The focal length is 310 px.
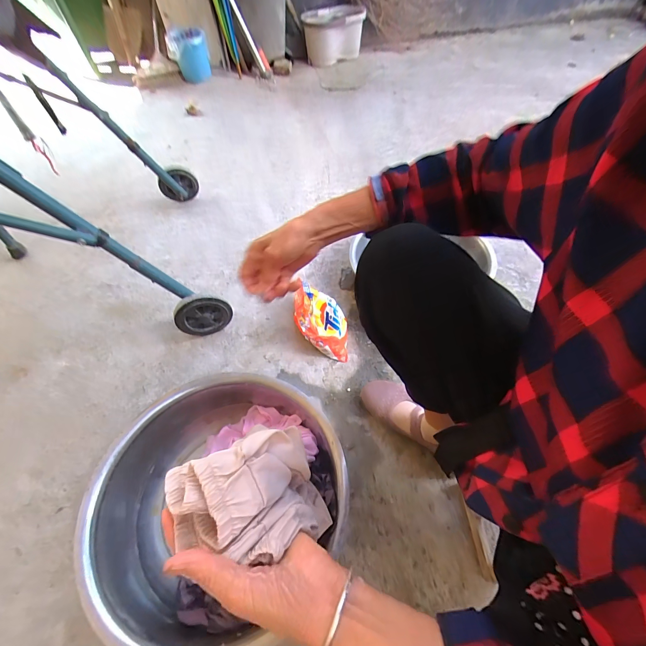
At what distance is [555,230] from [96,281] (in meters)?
1.16

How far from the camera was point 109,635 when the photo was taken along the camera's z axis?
36.7 cm

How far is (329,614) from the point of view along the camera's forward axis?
225 mm

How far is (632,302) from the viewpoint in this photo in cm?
17.6

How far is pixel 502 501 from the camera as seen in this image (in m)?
0.28

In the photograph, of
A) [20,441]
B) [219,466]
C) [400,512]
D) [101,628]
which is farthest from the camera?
[20,441]

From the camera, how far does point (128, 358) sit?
0.77 m

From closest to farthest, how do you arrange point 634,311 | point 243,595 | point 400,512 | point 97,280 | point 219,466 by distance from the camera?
point 634,311 → point 243,595 → point 219,466 → point 400,512 → point 97,280

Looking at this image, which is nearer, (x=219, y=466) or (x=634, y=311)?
(x=634, y=311)

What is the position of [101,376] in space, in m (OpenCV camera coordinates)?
(-0.533, 0.129, 0.748)

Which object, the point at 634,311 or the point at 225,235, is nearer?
the point at 634,311

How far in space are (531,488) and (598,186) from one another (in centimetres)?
23.2

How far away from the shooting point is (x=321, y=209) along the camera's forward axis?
1.304 ft

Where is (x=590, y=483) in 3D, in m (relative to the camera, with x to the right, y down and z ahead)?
(0.161, 0.097, 0.187)

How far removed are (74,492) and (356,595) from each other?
613 mm

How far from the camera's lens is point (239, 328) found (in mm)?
815

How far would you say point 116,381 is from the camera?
0.73m

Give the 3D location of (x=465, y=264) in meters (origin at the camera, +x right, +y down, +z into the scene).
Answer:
(0.170, -0.070, 0.370)

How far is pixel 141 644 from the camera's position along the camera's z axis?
368 millimetres

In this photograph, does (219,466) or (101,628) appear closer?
(219,466)

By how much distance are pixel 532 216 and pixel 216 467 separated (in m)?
0.36

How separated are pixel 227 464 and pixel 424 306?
285 mm

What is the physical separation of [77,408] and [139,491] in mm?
301
